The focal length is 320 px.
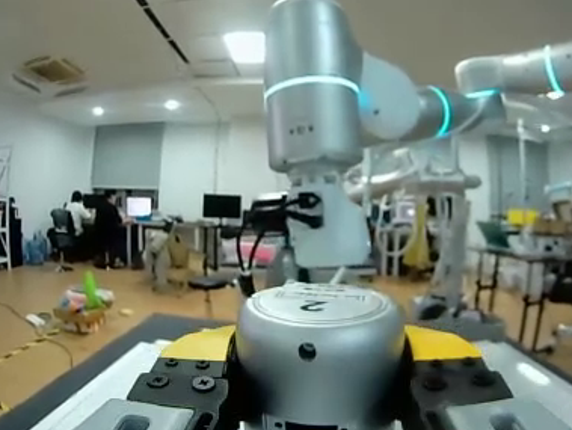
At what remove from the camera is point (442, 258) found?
188.1cm

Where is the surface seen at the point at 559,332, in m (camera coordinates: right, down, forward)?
(1.993, 0.954, 1.624)

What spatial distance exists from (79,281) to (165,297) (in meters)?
1.340

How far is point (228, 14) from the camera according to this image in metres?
2.336

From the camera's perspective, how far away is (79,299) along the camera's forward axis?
1972 mm

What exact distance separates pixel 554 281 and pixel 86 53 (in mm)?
4802

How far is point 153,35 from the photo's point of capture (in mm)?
2573

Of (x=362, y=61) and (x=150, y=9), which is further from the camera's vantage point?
(x=150, y=9)

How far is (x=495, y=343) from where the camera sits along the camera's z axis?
0.424 meters

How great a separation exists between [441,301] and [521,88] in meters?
1.862

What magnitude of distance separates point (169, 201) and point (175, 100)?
154.3 centimetres

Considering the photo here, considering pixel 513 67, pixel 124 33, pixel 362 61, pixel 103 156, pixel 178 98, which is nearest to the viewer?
pixel 362 61

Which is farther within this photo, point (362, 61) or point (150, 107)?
point (150, 107)

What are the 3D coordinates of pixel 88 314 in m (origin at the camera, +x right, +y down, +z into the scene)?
(-1.483, 0.753, 1.968)

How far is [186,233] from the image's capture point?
4520 millimetres

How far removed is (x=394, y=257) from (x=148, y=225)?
364.7cm

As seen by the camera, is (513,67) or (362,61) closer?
(362,61)

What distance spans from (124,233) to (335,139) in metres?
4.969

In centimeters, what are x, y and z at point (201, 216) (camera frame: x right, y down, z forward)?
(-129.4, 3.5, 478.1)

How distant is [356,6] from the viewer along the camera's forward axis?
2.170 m

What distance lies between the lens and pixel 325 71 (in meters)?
0.277

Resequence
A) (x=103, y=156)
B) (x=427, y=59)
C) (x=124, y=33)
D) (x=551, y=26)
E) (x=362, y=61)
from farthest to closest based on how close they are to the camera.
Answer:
(x=103, y=156)
(x=427, y=59)
(x=124, y=33)
(x=551, y=26)
(x=362, y=61)

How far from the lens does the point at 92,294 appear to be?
2.097m
